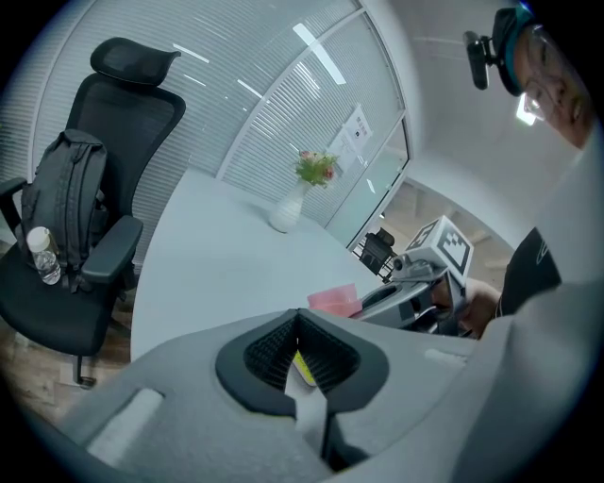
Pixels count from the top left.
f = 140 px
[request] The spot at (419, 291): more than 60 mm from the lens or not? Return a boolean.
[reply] true
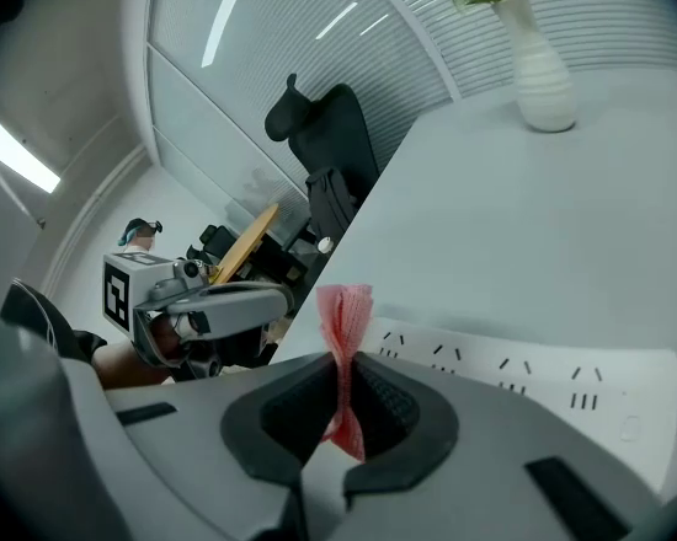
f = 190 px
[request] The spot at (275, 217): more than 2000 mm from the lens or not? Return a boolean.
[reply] false
